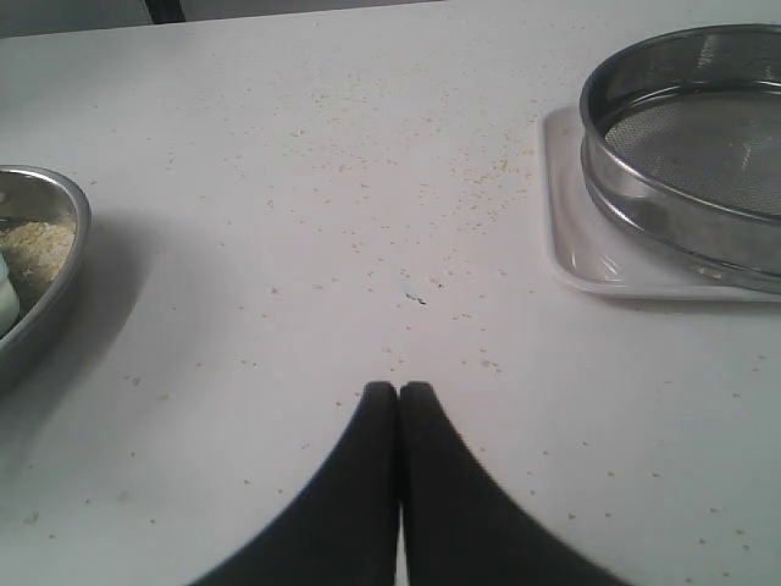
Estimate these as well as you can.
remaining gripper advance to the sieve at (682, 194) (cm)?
roughly 17.4 cm
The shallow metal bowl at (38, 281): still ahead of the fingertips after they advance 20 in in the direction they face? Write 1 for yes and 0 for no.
0
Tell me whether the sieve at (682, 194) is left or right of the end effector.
right
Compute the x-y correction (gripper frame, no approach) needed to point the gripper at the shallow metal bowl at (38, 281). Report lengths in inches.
left by 8.3 in, down by 2.5 in
